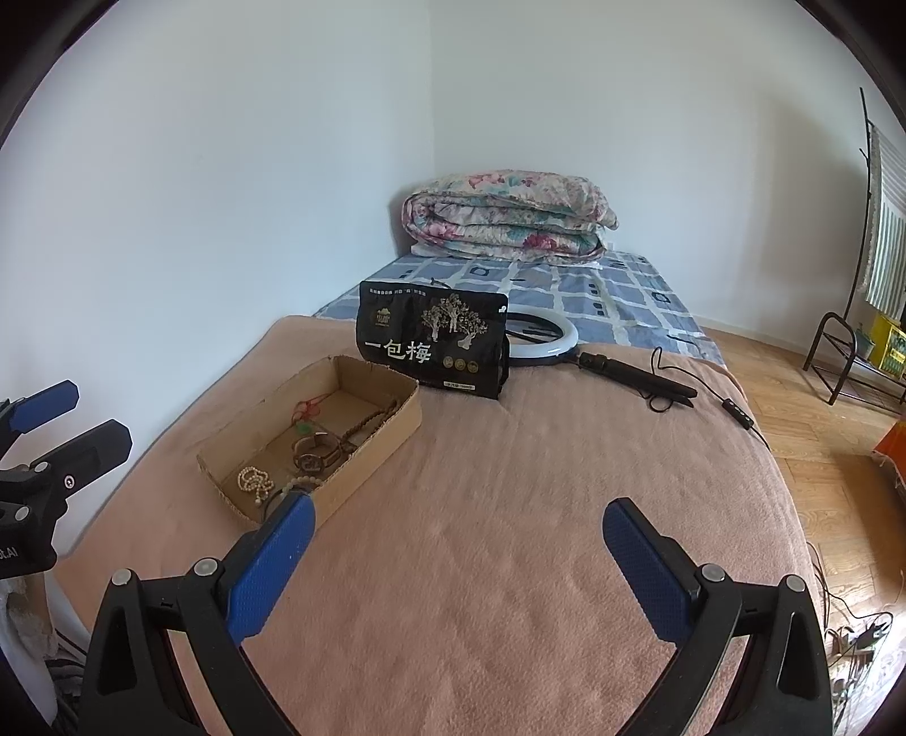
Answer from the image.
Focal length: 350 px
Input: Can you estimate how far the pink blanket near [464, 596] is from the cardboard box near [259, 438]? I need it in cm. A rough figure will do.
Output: roughly 33cm
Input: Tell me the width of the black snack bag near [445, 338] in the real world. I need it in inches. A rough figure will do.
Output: roughly 6in
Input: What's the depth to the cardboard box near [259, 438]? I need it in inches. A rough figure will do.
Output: roughly 16in
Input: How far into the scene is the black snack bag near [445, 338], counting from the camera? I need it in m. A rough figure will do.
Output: roughly 0.50m
